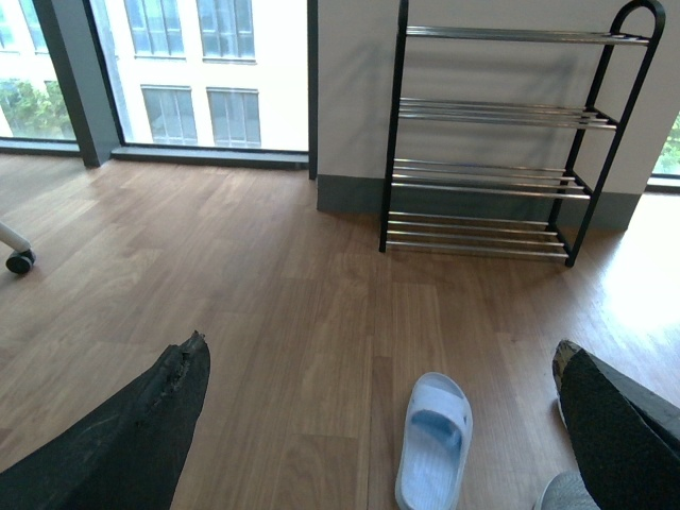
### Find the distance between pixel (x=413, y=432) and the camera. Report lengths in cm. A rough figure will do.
64

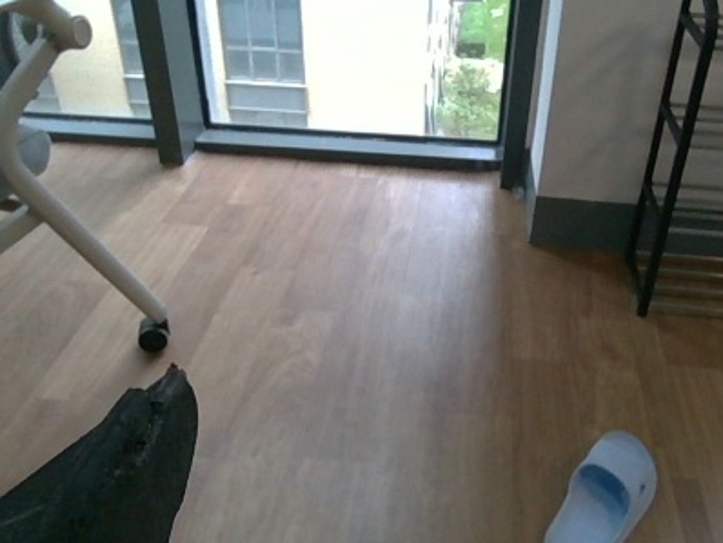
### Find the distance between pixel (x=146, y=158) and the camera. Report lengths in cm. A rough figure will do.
173

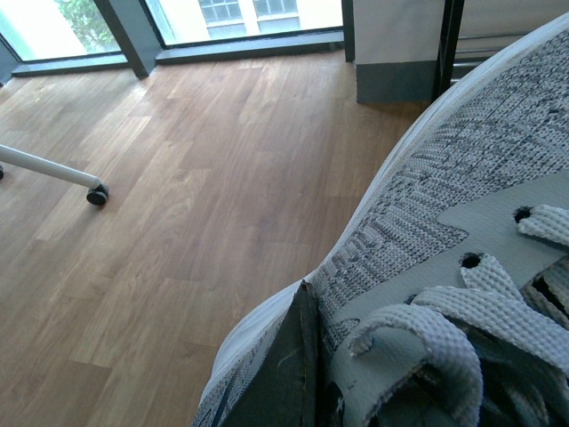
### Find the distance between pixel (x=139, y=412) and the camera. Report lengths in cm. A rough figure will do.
57

